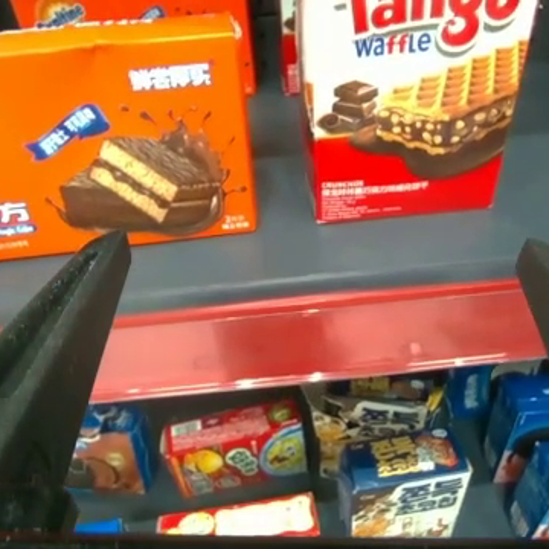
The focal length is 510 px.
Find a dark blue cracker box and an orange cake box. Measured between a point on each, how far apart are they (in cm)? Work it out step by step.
Dark blue cracker box: pixel (403, 471), depth: about 42.2 cm
Orange cake box: pixel (37, 138), depth: about 22.2 cm
Offset across the image: about 30.2 cm
Depth offset = 42.2 - 22.2 = 20.0 cm
Distance = sqrt(offset across the image^2 + depth offset^2) = sqrt(30.2^2 + 20.0^2) = 36.2 cm
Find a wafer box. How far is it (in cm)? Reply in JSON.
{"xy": [410, 61], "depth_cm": 21.9}
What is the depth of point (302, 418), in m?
0.544
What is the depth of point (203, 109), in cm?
22.0
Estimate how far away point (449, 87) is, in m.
0.229
